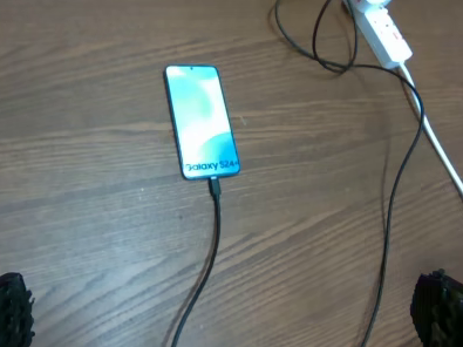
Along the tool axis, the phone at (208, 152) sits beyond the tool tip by 14.2 inches.
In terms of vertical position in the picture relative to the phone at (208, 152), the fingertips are further down.
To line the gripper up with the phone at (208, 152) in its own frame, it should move 0.4 inches left and 5.1 inches down.
